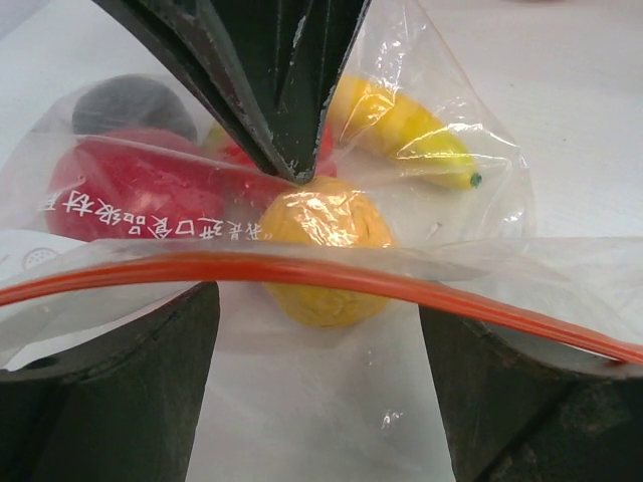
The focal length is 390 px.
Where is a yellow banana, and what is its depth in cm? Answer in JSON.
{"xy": [372, 115], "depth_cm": 19.1}
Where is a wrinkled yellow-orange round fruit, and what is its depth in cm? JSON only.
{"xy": [327, 213], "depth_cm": 14.0}
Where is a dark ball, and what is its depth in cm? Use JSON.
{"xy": [128, 100], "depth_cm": 22.0}
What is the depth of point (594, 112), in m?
0.203
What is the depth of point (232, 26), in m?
0.095
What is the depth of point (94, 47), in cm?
37.1
